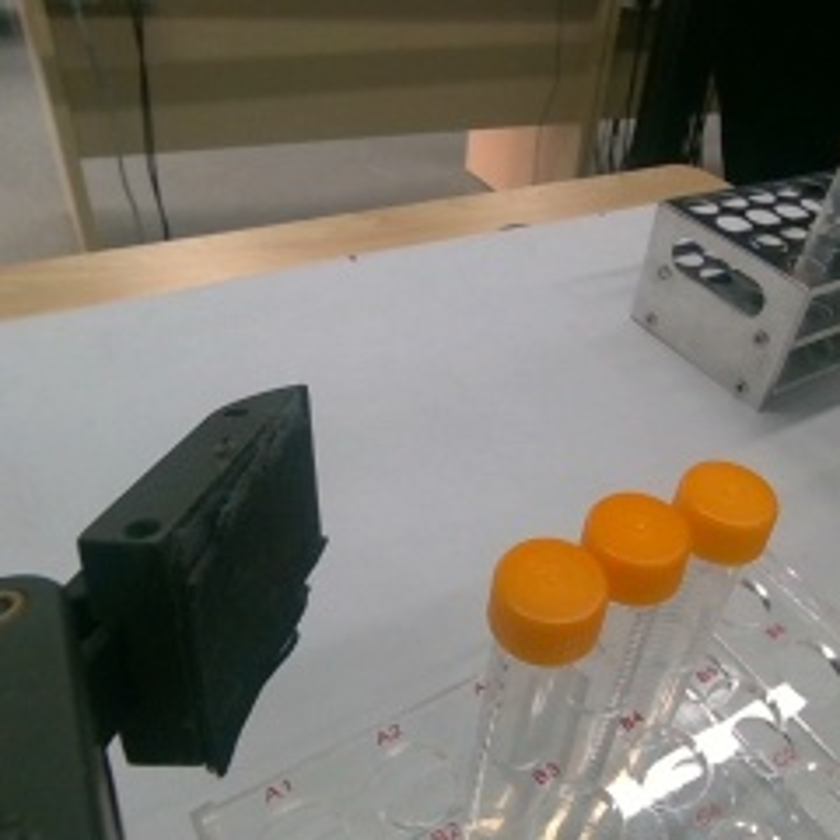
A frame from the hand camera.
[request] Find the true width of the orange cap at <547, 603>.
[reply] 2.0 centimetres
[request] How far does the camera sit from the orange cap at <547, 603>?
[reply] 12.9 centimetres
